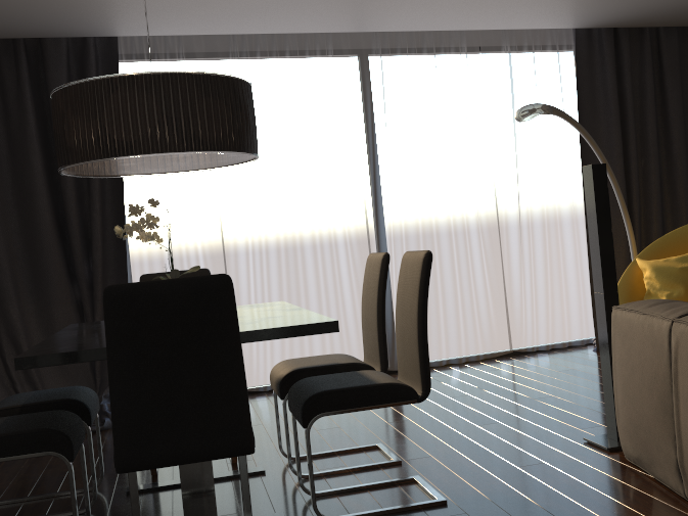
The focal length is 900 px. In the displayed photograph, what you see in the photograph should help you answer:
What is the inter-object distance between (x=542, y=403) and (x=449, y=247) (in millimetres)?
2080

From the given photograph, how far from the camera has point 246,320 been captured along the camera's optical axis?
11.6 ft

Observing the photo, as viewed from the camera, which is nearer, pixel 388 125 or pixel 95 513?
pixel 95 513

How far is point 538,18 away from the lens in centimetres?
637

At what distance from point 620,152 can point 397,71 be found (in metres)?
1.87

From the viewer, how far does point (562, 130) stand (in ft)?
23.8

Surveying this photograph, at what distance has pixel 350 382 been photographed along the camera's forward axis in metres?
3.44

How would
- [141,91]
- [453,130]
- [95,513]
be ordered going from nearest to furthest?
[141,91], [95,513], [453,130]

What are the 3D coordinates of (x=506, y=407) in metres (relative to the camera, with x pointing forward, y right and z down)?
(5.13, 0.93, 0.86)

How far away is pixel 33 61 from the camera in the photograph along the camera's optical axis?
6.06m

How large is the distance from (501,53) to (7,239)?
13.0ft

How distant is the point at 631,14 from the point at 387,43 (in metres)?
1.82

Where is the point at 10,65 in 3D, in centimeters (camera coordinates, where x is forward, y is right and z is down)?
(597, -216, -125)

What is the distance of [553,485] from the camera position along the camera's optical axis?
3476 millimetres

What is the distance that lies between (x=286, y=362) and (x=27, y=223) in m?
2.57

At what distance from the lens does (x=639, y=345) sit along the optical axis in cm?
331

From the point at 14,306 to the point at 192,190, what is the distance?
1.42 meters

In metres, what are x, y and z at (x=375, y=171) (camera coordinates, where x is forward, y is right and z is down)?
(6.89, 0.25, -0.67)

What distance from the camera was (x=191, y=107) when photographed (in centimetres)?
340

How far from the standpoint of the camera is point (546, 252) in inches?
284

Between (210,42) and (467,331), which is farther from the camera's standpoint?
(467,331)

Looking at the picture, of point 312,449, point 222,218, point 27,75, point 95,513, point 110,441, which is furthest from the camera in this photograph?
point 222,218

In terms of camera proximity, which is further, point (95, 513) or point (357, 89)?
point (357, 89)
